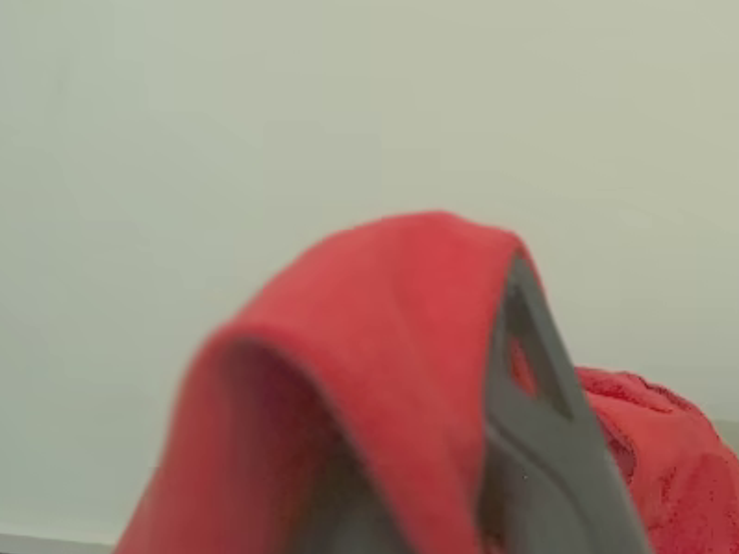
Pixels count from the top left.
Operator: Is distance camera to the point at (412, 165) smaller than 500mm? Reply YES or NO.
Robot: NO
Operator: Which is nearer in depth, the point at (10, 436) or the point at (358, 62)?
Robot: the point at (358, 62)
Operator: What is the distance between the camera and the point at (560, 36)? (Unit: mm)
Robot: ~631mm
